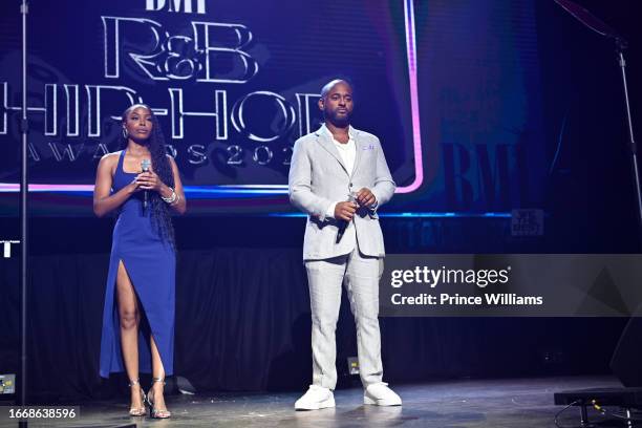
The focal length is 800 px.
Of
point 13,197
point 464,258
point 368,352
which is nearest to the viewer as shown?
point 368,352

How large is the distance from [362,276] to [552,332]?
2.42 metres

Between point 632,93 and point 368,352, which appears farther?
point 632,93

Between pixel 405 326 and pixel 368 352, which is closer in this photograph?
pixel 368 352

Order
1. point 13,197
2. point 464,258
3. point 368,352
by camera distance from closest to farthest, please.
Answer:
point 368,352
point 13,197
point 464,258

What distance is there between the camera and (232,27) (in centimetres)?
540

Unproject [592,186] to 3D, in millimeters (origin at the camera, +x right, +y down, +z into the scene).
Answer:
(2060, -211, 6062)

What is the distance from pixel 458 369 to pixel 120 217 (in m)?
2.80

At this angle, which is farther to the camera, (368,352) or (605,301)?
(605,301)

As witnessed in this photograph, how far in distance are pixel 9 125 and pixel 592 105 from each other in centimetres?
420

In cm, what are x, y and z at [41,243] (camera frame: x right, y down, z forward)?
(-176, 19, 501)

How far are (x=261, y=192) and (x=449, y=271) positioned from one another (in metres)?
1.47

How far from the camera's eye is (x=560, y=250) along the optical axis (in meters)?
5.89

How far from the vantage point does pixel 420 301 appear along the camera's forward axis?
5590 millimetres

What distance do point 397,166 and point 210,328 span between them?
1.71 metres

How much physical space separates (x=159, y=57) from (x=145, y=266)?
186 cm

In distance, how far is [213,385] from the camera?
16.9ft

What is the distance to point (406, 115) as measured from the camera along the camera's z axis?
5.66 metres

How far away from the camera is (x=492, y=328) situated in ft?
18.9

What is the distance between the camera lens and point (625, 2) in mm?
6121

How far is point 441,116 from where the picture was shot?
577cm

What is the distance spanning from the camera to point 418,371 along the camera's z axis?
18.3 feet

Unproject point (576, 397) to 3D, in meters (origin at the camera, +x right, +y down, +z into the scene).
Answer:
(1.04, 0.74, 3.24)
